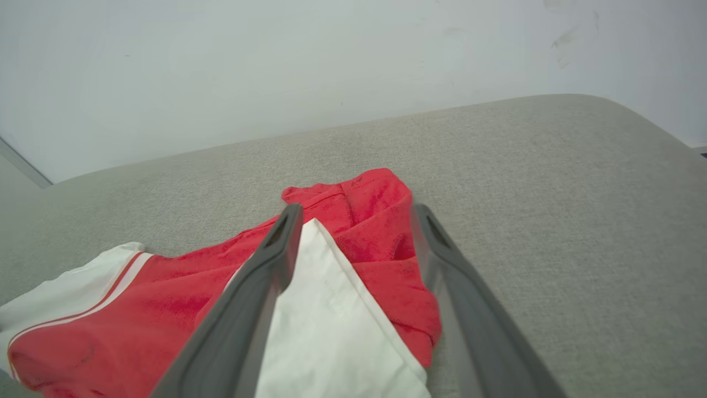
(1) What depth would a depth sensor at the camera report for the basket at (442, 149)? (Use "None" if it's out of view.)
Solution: None
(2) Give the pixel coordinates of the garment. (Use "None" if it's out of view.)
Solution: (376, 205)
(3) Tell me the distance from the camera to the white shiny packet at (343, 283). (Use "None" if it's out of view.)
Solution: None
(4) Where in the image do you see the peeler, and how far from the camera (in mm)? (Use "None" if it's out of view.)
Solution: None
